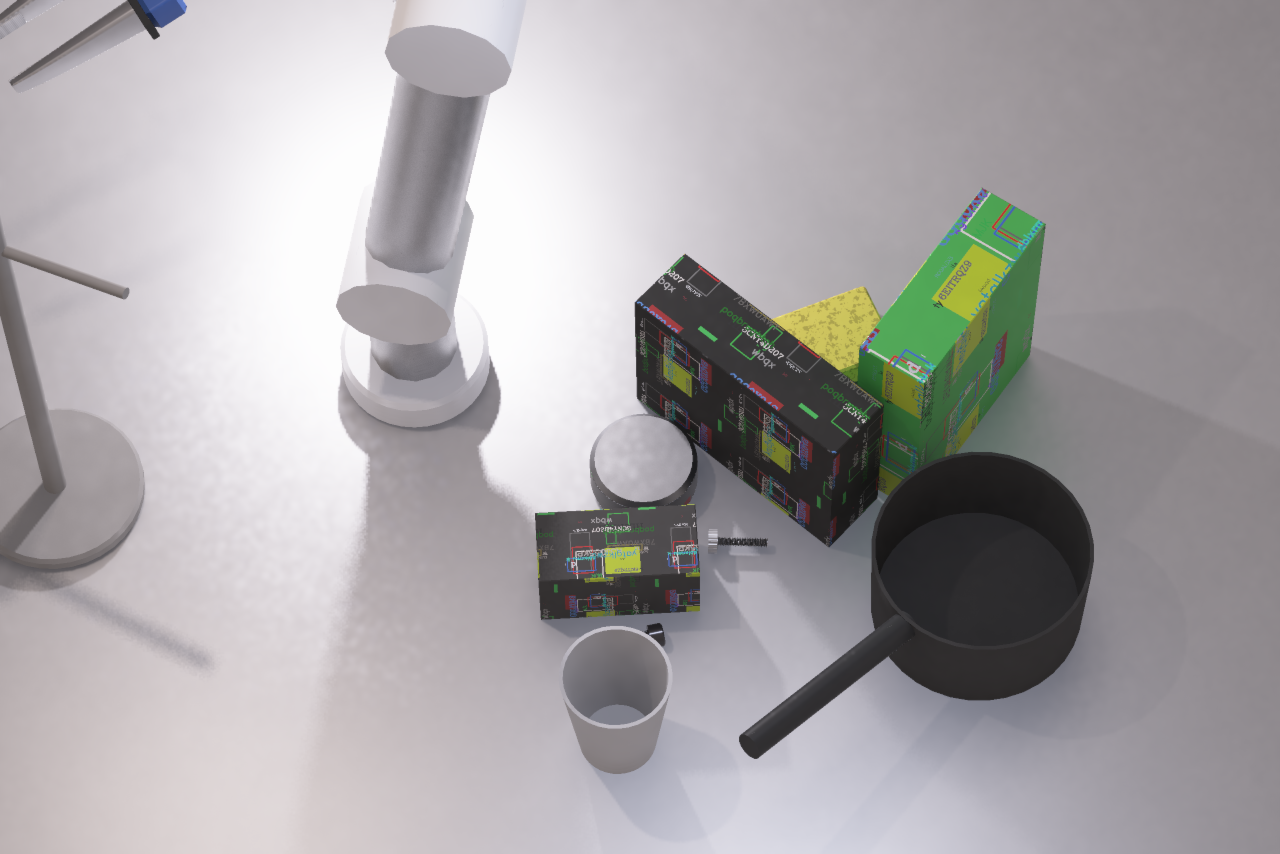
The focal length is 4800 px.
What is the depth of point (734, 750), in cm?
368.8
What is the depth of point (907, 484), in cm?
369.6
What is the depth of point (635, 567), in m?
3.690
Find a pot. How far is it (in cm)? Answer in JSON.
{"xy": [963, 587], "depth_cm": 374.8}
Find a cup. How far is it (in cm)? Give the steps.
Location: (616, 695)
Edges: (593, 765), (628, 627)
Size in pixels = sqrt((628 - 593)^2 + (765 - 627)^2) = 142 px
True size ≈ 11.4 cm
Distance = focal length * true size / size in pixels = 4800 * 11.4 / 142 = 385.4 cm
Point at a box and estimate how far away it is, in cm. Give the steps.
Location: (618, 562)
Edges: (538, 566), (698, 557)
Size in pixels = sqrt((698 - 538)^2 + (566 - 557)^2) = 160 px
True size ≈ 12.3 cm
Distance = focal length * true size / size in pixels = 4800 * 12.3 / 160 = 369.0 cm
